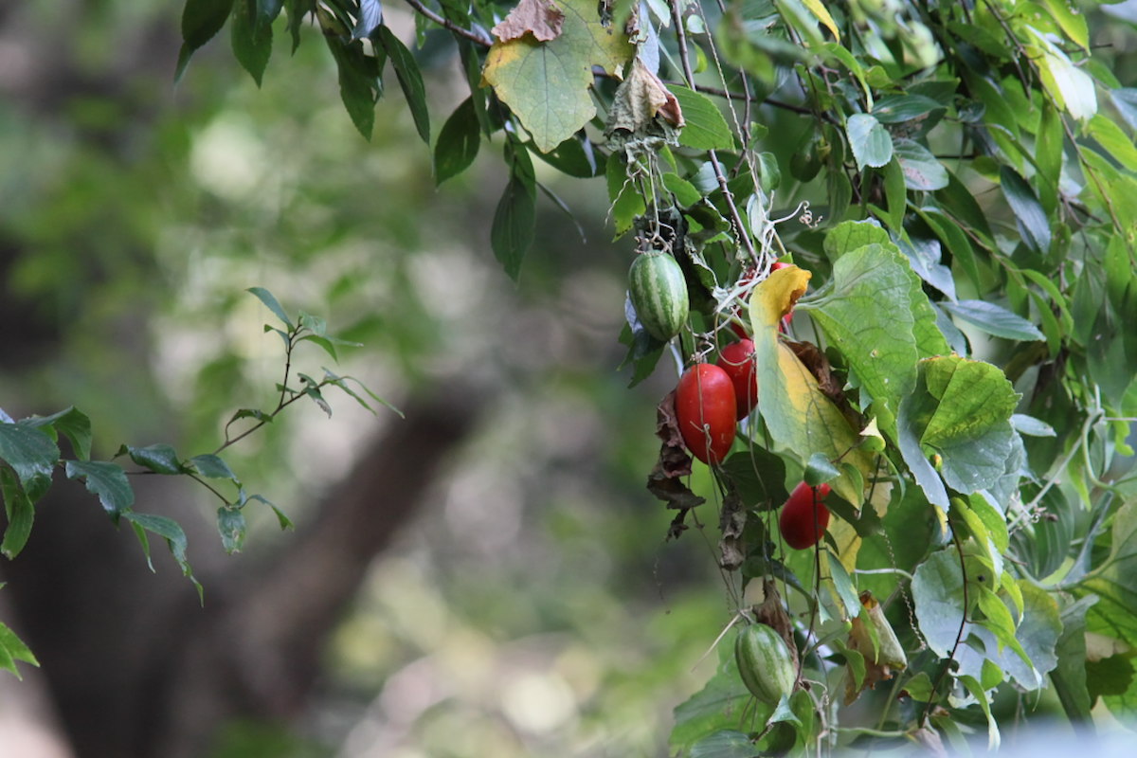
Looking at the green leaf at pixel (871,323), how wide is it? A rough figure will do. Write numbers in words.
Nine centimetres
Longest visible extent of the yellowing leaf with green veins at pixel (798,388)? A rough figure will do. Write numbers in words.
Thirteen centimetres
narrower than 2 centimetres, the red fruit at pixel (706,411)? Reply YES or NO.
NO
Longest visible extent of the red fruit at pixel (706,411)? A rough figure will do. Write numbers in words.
Six centimetres
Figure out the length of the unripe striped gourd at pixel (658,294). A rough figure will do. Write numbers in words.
Five centimetres
